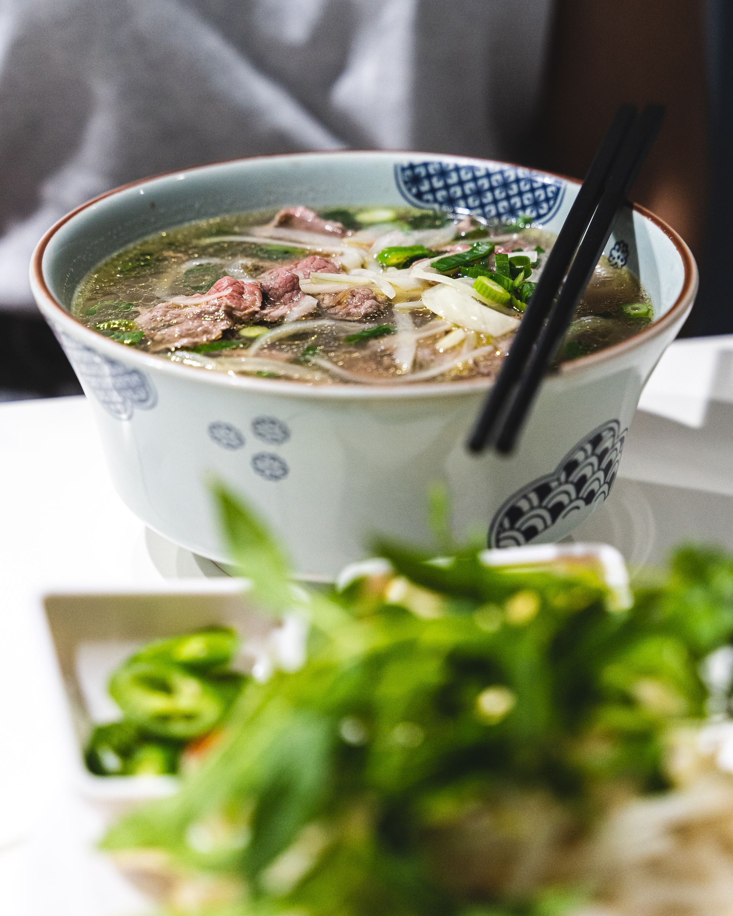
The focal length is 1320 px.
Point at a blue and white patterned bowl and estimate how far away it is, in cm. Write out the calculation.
Position in the image: (352, 427)
Edge pixels: (72, 363), (640, 390)
Size in the image = √((640 - 72)² + (390 - 363)²) = 569 px
Physical size ≈ 17.3 cm
Depth = focal length · physical size / size in the image = 1320 · 17.3 / 569 = 40.1 cm
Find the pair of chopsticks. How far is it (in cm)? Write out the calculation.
Position in the image: (574, 273)
Edge pixels: (478, 451), (649, 105)
Size in the image = √((649 - 478)² + (451 - 105)²) = 386 px
Physical size ≈ 12.2 cm
Depth = focal length · physical size / size in the image = 1320 · 12.2 / 386 = 41.7 cm
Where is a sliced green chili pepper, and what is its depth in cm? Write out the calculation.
Position in the image: (166, 699)
Edge pixels: (110, 679), (220, 718)
Size in the image = √((220 - 110)² + (718 - 679)²) = 117 px
Physical size ≈ 3.1 cm
Depth = focal length · physical size / size in the image = 1320 · 3.1 / 117 = 35.0 cm
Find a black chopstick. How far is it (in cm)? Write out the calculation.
Position in the image: (581, 273)
Edge pixels: (501, 451), (655, 105)
Size in the image = √((655 - 501)² + (451 - 105)²) = 379 px
Physical size ≈ 12.1 cm
Depth = focal length · physical size / size in the image = 1320 · 12.1 / 379 = 42.1 cm
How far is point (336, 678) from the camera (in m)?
0.30
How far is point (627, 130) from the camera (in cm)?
49.0
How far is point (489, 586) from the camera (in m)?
0.32
